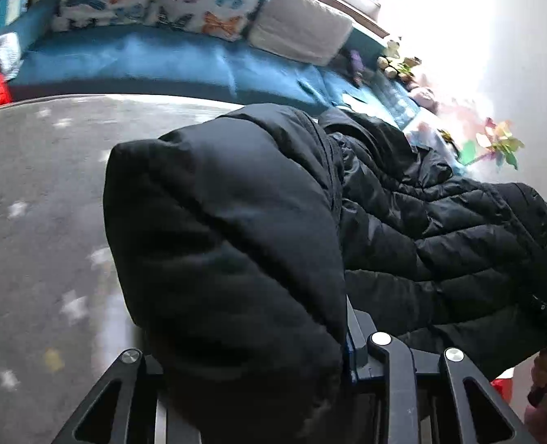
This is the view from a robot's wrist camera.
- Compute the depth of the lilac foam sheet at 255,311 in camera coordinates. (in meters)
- I can't see the lilac foam sheet here.
- How far away from the viewer does pixel 296,352 sit? (in meters)
- Pixel 296,352 sits about 0.065 m away.
- How far does pixel 260,60 sit from pixel 191,286? (in meters)
- About 1.560 m, straight-line.
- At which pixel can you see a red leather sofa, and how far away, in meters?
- I can't tell, because I don't see any red leather sofa.
- Where in the image can you see a white pillow?
- 302,28
